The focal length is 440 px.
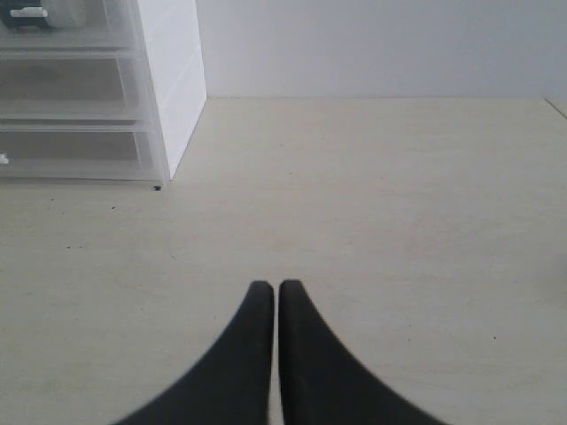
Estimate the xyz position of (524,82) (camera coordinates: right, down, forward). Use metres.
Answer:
(0.351, -0.162, 0.640)

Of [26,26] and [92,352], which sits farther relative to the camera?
[26,26]

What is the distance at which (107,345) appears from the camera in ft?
1.04

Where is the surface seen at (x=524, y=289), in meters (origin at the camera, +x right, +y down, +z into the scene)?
(0.193, 0.076, 0.352)

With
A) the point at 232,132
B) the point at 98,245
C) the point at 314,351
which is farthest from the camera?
the point at 232,132

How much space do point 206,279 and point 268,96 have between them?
0.38 m

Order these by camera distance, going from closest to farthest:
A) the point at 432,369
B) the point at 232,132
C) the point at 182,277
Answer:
the point at 432,369, the point at 182,277, the point at 232,132

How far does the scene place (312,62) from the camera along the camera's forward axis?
2.097 feet

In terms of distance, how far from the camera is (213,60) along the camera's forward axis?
646mm

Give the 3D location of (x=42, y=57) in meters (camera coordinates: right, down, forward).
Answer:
(-0.217, -0.125, 0.401)

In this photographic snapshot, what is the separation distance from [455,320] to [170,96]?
359 millimetres

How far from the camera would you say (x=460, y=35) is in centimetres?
60.7

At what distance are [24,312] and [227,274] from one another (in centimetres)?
15.8

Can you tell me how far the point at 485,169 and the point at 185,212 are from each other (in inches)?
13.21

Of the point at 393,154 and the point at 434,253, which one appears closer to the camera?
the point at 434,253

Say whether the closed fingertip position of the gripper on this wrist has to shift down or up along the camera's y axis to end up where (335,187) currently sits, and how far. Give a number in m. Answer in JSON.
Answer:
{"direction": "up", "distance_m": 0.040}

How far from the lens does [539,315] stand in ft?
1.09

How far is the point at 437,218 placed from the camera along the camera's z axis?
0.43m

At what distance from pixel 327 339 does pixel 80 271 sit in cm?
34.7

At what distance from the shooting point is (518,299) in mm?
344

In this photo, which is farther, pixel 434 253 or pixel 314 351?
pixel 434 253

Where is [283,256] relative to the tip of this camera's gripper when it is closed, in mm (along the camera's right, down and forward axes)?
(2, 23, 268)

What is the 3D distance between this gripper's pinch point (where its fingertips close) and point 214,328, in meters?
0.22

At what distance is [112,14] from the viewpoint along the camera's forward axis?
388 mm

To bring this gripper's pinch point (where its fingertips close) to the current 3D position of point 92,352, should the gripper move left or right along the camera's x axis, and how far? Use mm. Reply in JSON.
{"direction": "left", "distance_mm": 134}

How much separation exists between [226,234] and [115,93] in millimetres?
179

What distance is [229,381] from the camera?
7.1 centimetres
